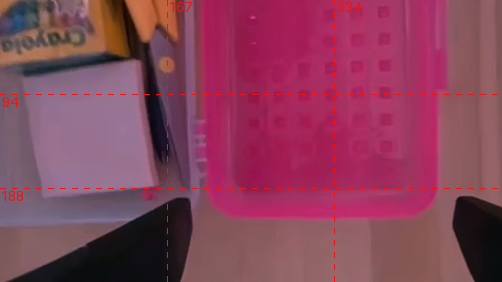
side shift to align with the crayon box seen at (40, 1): 0.143 meters left.
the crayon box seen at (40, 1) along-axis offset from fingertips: 0.125 meters.
